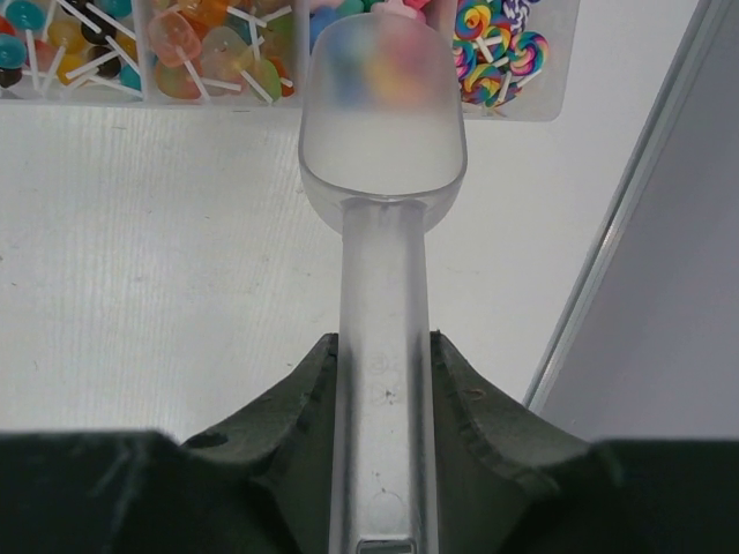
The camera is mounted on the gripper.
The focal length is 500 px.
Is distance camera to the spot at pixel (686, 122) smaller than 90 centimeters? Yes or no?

yes

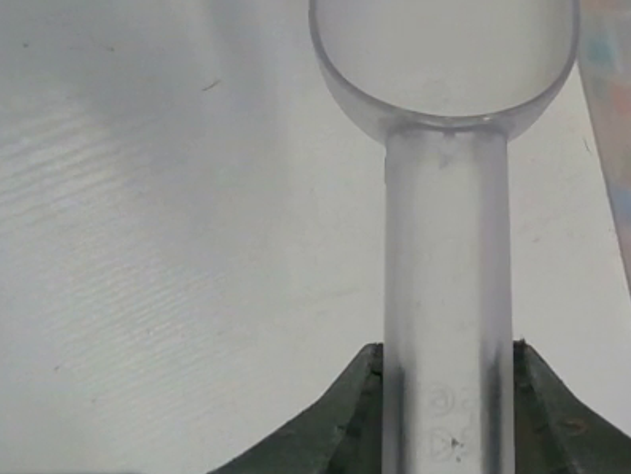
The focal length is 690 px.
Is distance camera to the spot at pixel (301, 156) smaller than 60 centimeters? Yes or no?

yes

